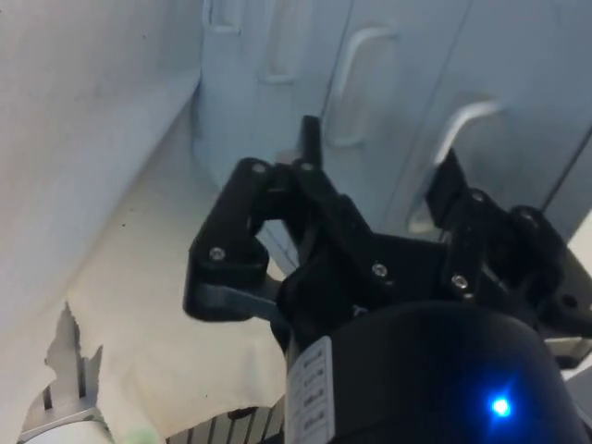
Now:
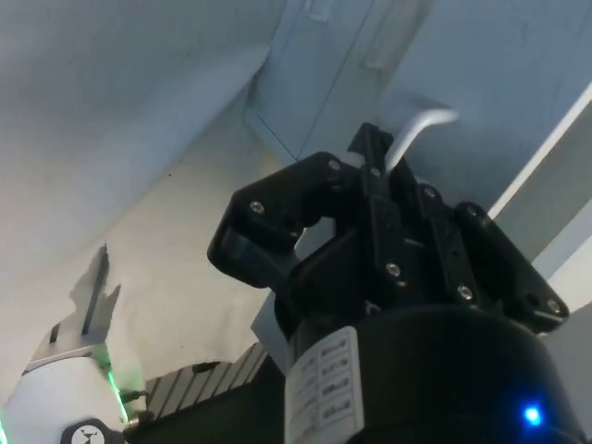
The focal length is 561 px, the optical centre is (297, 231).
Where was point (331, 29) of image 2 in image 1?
[244, 38]
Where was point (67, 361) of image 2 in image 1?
[67, 427]
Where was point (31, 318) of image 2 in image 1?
[9, 390]
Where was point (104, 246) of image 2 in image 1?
[66, 309]
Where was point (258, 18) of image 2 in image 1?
[174, 39]
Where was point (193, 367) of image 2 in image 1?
[229, 414]
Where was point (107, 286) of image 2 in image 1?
[82, 349]
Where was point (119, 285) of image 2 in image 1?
[101, 346]
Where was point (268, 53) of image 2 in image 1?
[200, 75]
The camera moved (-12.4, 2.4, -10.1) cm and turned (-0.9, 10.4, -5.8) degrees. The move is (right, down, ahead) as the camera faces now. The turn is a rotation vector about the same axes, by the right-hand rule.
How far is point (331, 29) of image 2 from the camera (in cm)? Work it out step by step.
Same point in image 1: (244, 38)
Lens distortion: small
Without the rotation = (244, 38) rotated by (0.9, -10.4, 5.8) degrees = (159, 12)
Shift in x = 159 - 331 = -172 px
Pixels from centre = 159 - 297 = -138 px
Depth = (focal length · move right - pixels from centre · move ahead) / shift = (561 · (-12.4) - (-138) · (-10.1)) / (-172) = (-6956.4 - 1393.8) / (-172) = -8350.2 / (-172) = 48.5 cm
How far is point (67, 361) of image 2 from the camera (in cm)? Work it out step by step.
Same point in image 1: (67, 427)
Lens distortion: small
Without the rotation = (67, 427) rotated by (0.9, -10.4, 5.8) degrees = (-82, 405)
Shift in x = -82 - 67 = -149 px
Pixels from centre = -82 - 297 = -379 px
Depth = (focal length · move right - pixels from centre · move ahead) / shift = (561 · (-12.4) - (-379) · (-10.1)) / (-149) = (-6956.4 - 3827.9) / (-149) = -10784.3 / (-149) = 72.4 cm
